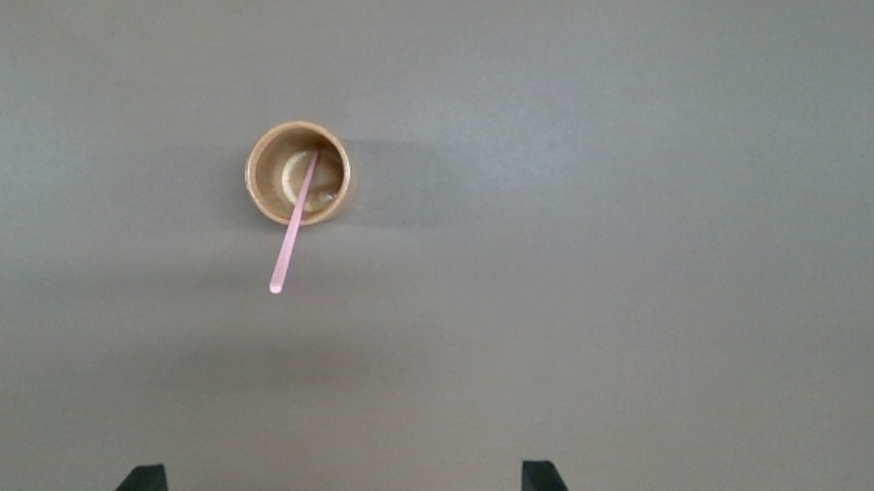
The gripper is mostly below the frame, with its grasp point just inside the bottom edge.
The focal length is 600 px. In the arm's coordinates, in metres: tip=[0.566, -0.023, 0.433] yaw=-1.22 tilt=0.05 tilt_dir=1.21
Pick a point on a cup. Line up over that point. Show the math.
Cup: at (282, 175)
Where the gripper would land: (387, 279)
Error right in the image ≈ -0.097 m
Error up in the image ≈ 0.102 m
Image right, in the arm's axes = (cos(yaw), sin(yaw)) = (cos(-1.22), sin(-1.22)) = (0.344, -0.939)
Image up, in the arm's axes = (-sin(yaw), cos(yaw)) = (0.939, 0.344)
Move = error right * image right + error up * image up = -0.097 * (0.344, -0.939) + 0.102 * (0.939, 0.344) = (0.062, 0.126) m
Goal = tip + move = (0.566, -0.023) + (0.062, 0.126) = (0.628, 0.103) m
Distance to move = sqrt(0.062^2 + 0.126^2) = 0.140 m
Lined up already (within 0.02 m)? 0.140 >= 0.02, so no
